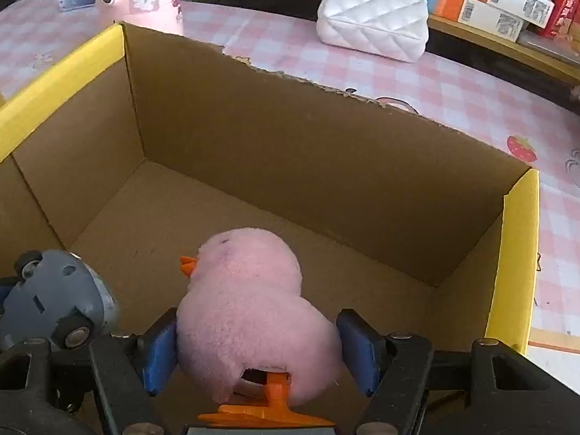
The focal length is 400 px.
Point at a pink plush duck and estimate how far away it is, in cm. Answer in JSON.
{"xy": [253, 317], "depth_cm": 11.5}
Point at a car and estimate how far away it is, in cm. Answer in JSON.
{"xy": [55, 301], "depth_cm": 13.0}
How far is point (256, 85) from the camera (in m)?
0.193
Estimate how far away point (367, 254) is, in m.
0.251
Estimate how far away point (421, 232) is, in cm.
21.1
